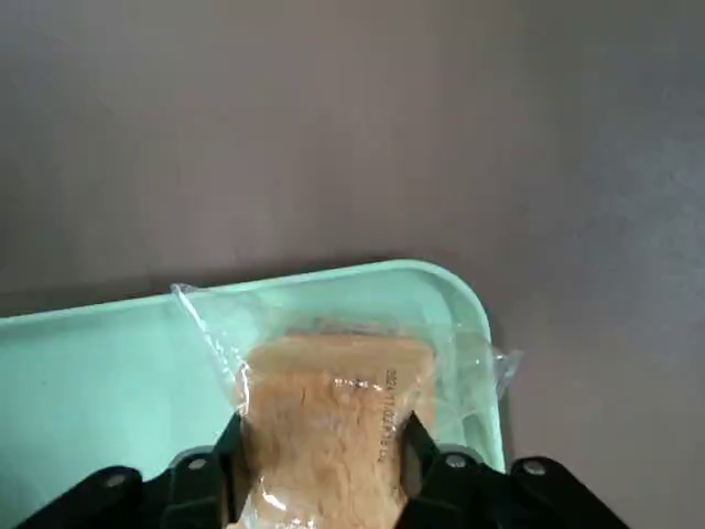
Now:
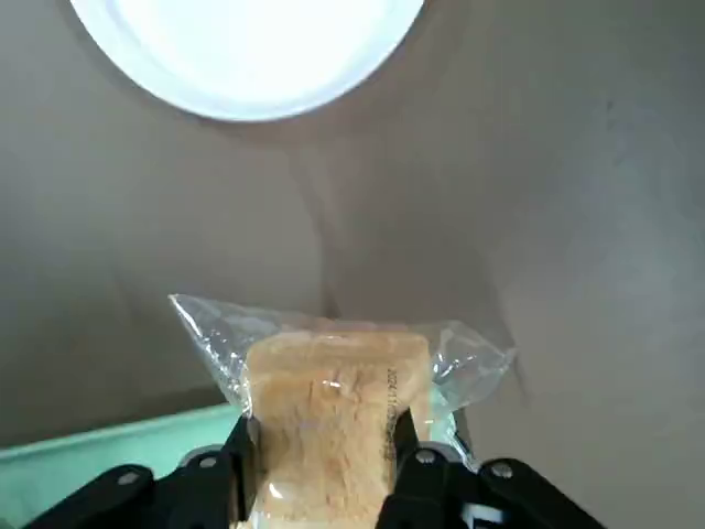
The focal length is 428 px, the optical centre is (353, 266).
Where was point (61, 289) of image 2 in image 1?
out of view
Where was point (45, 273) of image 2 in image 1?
out of view
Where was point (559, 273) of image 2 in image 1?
[648, 146]
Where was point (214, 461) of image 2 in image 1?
on the gripper
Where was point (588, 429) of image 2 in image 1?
[667, 368]
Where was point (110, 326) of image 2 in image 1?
[36, 182]
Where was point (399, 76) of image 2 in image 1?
out of view
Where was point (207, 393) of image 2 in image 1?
[160, 283]
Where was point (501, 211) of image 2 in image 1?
[578, 51]
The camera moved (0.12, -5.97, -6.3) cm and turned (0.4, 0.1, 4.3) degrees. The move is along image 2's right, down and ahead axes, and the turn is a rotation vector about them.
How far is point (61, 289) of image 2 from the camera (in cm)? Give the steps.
In image 1: out of view, so can't triangulate
Depth ≈ 24.3 cm
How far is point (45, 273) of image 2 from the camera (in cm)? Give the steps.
In image 1: out of view, so can't triangulate
Depth ≈ 24.2 cm
